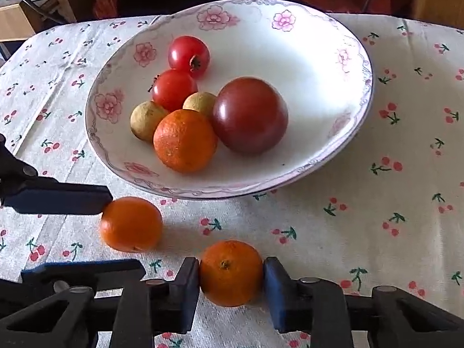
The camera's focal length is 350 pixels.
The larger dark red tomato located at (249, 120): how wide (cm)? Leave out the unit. 4.0
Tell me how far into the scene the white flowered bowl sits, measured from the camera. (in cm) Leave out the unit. 24.4
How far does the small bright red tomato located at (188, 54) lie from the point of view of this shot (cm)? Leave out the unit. 22.8
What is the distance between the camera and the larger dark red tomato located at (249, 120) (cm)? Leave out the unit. 17.6
